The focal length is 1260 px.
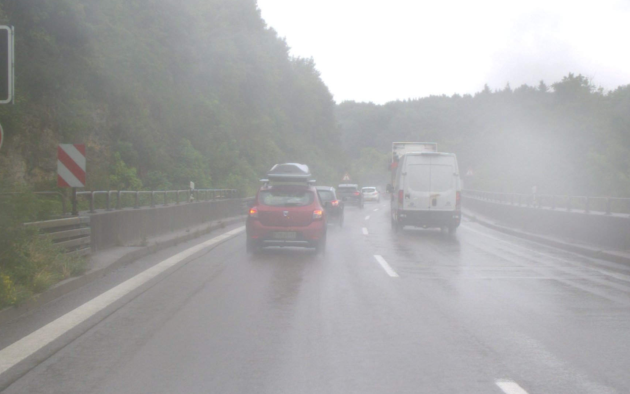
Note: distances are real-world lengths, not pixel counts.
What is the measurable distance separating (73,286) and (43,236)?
2.83 feet

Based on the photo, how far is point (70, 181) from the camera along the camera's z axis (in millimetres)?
22033

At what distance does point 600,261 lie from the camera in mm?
20062

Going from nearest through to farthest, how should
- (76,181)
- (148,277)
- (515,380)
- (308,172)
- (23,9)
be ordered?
(515,380) < (23,9) < (148,277) < (76,181) < (308,172)

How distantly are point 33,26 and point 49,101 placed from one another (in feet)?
3.48

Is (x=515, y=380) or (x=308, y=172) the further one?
(x=308, y=172)

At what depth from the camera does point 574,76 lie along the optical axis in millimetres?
20112

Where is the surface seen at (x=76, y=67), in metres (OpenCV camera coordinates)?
(-3.38, -1.82, 17.80)

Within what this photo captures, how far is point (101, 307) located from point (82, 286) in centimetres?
41

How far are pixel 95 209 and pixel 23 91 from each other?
1923mm

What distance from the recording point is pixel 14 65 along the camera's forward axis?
1761 centimetres

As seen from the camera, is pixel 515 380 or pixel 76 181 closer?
pixel 515 380

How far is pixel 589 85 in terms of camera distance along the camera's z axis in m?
20.0

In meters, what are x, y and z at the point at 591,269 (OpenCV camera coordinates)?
(4.41, 1.15, 20.09)

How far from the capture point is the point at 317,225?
85.1 feet

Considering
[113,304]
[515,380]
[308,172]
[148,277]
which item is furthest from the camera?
[308,172]

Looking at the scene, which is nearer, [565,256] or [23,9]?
[23,9]

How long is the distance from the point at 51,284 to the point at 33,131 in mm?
3129

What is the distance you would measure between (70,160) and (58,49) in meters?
4.57

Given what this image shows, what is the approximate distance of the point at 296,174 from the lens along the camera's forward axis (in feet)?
85.6

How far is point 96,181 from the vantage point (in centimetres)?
2205

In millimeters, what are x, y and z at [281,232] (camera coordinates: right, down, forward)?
(-701, 722, 25829)

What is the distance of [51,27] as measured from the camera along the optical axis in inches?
702
